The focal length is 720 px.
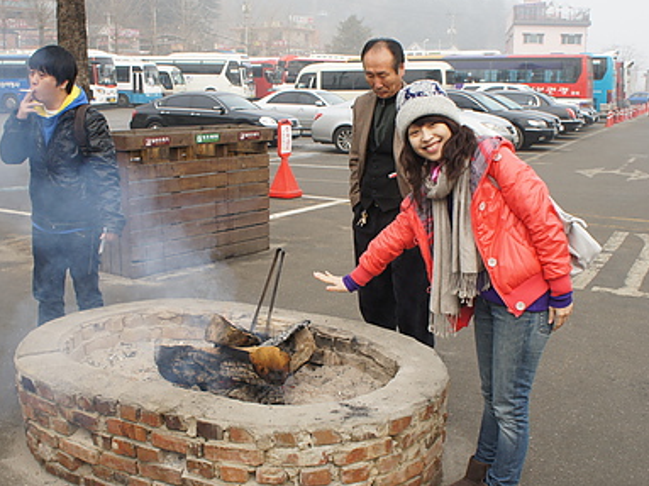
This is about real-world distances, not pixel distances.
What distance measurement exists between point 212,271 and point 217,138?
51.2 inches

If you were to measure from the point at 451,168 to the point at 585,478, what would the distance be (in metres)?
1.68

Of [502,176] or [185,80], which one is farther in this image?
[185,80]

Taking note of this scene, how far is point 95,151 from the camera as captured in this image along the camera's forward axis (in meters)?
3.92

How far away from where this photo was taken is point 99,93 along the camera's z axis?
123 ft

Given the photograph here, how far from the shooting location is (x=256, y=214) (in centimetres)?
762

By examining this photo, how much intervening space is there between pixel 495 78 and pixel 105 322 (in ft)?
108

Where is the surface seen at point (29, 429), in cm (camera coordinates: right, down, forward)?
(-135, 85, 323)

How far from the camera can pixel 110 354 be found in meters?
3.86

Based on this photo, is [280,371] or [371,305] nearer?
[280,371]

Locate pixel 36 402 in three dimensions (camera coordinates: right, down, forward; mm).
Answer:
(-1254, 693, 3086)

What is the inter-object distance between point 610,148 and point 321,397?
68.6 feet

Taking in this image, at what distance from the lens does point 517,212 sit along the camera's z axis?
255cm

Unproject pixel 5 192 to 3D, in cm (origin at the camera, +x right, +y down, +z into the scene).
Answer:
(-515, -82, 1160)

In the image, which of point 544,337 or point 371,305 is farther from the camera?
point 371,305

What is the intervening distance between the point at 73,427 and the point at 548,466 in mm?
2172

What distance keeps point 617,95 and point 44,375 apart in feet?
163

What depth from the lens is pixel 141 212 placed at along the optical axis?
6.41 m

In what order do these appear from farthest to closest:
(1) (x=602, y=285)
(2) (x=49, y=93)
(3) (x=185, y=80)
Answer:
(3) (x=185, y=80) > (1) (x=602, y=285) > (2) (x=49, y=93)

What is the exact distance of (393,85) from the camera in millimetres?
3627

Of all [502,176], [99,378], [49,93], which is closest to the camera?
[502,176]

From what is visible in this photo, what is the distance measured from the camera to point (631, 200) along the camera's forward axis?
39.4 feet

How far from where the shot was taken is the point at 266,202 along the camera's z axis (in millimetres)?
7721
